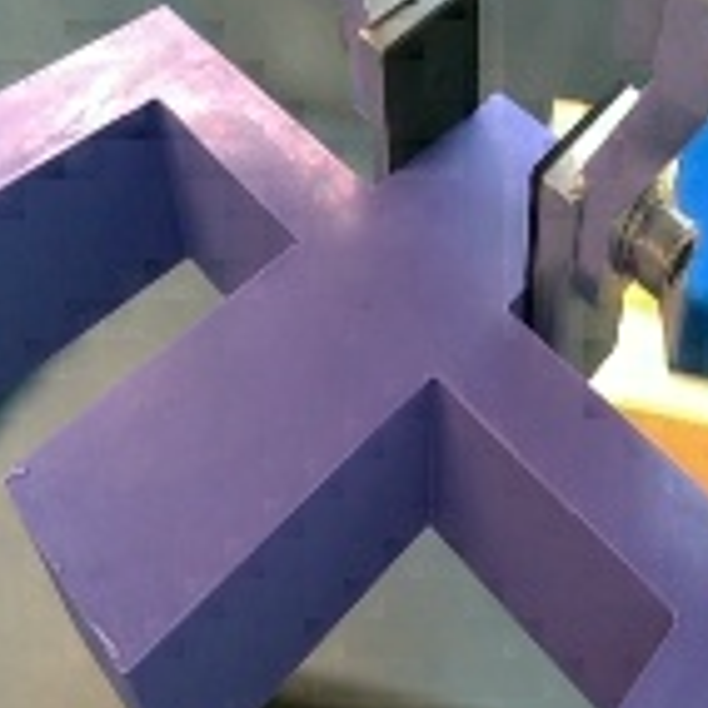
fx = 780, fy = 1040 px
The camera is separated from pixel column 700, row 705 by 4 in.
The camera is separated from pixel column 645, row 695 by 4 in.
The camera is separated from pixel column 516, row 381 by 5 in.
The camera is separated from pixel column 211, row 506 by 4 in.
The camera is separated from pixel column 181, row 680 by 4 in.
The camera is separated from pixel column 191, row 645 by 4 in.
